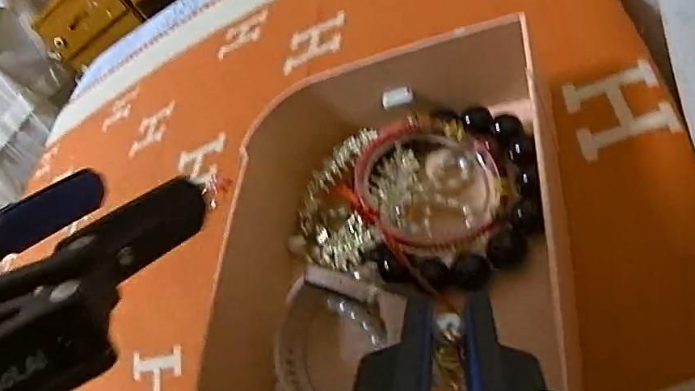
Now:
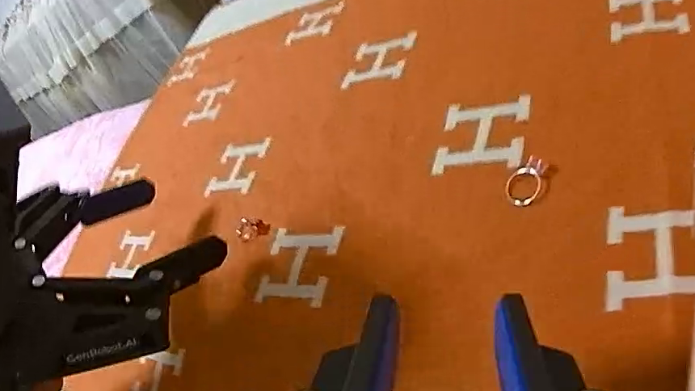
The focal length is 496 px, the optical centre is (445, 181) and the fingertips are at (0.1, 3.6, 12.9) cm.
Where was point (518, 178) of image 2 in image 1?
[210, 194]
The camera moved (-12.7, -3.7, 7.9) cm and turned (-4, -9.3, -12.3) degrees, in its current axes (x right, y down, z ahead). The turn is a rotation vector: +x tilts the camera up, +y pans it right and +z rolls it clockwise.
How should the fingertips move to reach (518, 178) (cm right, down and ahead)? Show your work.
In image 1: (210, 194)
Lens distortion: too large to triangulate
Depth by eye ≈ 22.3 cm
Right of the camera = (x − centre x) × depth ÷ focal length = (518 − 445) × 22.3 ÷ 496 = 3.3 cm
Down from the camera = (y − centre y) × depth ÷ focal length = (178 − 181) × 22.3 ÷ 496 = -0.1 cm
Offset = (right, down, depth) − fingertips = (3.3, -0.1, 22.3) − (0.1, 3.6, 12.9) = (3.2, -3.7, 9.4) cm
Would the fingertips close on that exact spot? no
